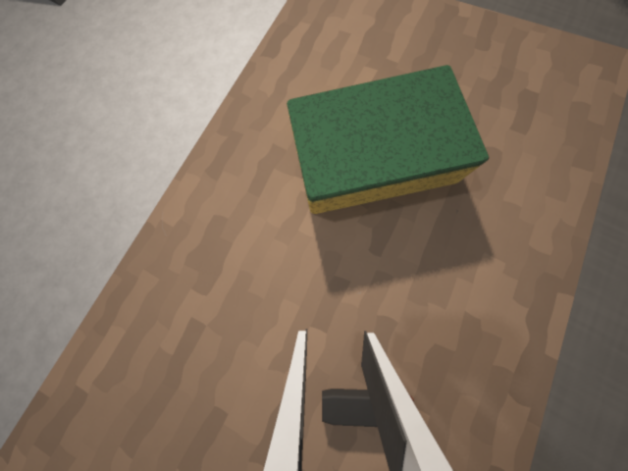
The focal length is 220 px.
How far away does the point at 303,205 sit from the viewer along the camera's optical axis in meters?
0.156

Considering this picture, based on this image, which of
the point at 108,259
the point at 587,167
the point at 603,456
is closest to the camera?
the point at 603,456

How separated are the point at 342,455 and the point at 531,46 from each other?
0.318m

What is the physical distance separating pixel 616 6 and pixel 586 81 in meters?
0.082

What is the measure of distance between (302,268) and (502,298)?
0.415 feet

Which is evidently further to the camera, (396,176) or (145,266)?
(145,266)

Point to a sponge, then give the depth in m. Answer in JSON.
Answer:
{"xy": [385, 138], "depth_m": 0.129}

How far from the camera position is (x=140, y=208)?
1.053 metres

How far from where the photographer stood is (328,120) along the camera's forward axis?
134mm

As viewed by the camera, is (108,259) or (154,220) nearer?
(154,220)

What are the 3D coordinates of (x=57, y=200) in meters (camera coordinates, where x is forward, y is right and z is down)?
(1.082, -1.256, -0.171)

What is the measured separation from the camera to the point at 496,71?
17.1 cm

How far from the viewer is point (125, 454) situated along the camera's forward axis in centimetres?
12.9

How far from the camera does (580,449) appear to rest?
120 mm

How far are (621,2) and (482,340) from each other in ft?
0.971

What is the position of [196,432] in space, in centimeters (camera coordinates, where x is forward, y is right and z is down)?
(13.0, -6.9, 11.6)

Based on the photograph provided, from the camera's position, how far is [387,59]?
17.8 cm

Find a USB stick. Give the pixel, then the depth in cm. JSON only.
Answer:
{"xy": [347, 407], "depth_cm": 12.0}

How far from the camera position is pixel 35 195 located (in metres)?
1.093
